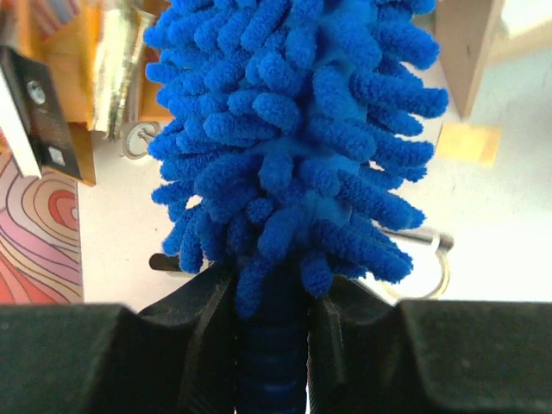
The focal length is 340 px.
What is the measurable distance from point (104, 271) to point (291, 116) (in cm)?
66.0

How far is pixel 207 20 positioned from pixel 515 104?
530 mm

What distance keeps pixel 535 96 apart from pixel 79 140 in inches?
33.07

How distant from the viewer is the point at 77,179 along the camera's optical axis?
0.584 m

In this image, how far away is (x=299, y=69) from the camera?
0.091 metres

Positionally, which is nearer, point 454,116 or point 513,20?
point 513,20

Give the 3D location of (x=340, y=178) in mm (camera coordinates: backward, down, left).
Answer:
(-97, -8, -18)

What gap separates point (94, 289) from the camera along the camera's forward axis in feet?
2.098

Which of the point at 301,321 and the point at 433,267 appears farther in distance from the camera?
the point at 433,267

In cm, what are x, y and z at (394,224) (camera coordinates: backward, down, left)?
(-9.2, 0.5, -3.2)

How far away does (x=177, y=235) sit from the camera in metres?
0.119

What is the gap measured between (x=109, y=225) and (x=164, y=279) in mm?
184

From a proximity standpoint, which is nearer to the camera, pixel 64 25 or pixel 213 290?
pixel 213 290

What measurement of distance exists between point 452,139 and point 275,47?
1.569 feet

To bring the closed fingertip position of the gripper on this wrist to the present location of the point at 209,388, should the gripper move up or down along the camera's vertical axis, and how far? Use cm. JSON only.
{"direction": "down", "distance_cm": 1.9}

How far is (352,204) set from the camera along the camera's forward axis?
9.7 centimetres

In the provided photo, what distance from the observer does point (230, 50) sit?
99mm

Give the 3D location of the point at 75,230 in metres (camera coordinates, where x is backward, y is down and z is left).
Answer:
(-0.765, 0.055, 0.457)

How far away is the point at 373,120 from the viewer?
0.105 meters

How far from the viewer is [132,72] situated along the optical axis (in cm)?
46.2

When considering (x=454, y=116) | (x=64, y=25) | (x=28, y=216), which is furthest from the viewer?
(x=28, y=216)

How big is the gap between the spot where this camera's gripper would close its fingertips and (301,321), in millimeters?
48

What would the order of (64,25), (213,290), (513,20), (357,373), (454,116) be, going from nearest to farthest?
(357,373)
(213,290)
(513,20)
(454,116)
(64,25)

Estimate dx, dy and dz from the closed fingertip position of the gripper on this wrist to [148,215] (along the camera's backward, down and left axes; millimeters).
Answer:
(-498, -2, 242)

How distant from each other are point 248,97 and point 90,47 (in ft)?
1.574

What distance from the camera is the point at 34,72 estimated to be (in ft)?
1.486

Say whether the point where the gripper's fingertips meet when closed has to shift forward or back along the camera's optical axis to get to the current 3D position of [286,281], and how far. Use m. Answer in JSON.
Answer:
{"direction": "back", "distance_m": 0.048}
